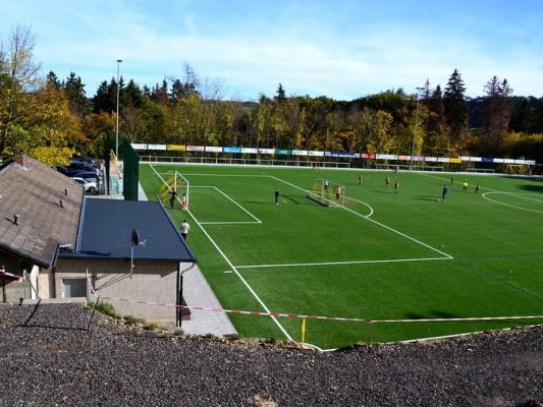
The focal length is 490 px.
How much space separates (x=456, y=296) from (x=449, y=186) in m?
39.9

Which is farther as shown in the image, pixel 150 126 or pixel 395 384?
pixel 150 126

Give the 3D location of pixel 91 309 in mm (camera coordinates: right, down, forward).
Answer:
(-4343, 2564, 11854)

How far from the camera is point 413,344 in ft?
40.7

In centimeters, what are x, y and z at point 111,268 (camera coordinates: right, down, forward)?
(-504, 204, 1552)

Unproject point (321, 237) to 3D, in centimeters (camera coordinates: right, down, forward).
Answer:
(299, 205, 2956)

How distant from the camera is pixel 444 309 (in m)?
19.3

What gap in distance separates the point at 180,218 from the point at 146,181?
1682 centimetres

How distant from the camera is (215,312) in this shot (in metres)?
17.8

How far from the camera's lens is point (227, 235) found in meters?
28.9

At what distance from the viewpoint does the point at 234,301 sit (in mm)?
19027

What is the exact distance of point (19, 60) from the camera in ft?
91.5

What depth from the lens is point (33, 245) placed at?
13.4m

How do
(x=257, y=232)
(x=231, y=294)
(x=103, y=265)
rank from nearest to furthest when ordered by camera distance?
(x=103, y=265) < (x=231, y=294) < (x=257, y=232)

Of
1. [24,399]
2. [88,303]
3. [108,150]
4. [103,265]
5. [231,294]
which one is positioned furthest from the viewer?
[108,150]

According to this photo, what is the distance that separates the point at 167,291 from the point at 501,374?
32.7 feet

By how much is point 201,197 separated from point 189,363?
31067 millimetres

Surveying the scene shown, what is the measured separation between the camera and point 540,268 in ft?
84.2

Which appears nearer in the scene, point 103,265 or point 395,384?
point 395,384

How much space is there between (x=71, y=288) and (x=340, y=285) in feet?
36.3

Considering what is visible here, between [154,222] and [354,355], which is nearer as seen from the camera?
[354,355]

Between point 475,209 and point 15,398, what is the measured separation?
4053 cm

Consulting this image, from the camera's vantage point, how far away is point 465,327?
58.4 ft
